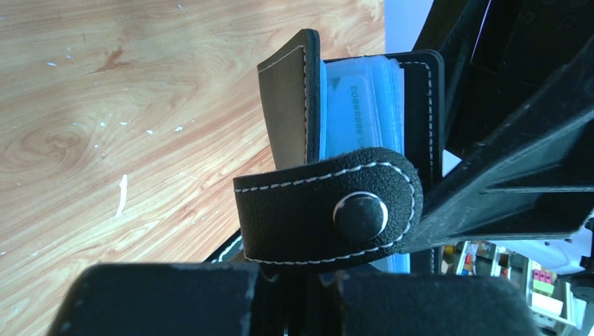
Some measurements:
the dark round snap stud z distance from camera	7 cm.
